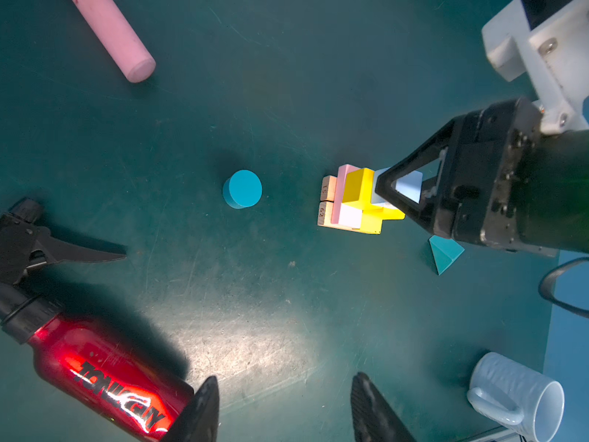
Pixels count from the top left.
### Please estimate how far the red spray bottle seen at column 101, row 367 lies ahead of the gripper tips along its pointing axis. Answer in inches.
About 2.4 in

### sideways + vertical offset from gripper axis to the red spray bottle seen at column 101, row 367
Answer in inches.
5.0 in to the left, 2.4 in down

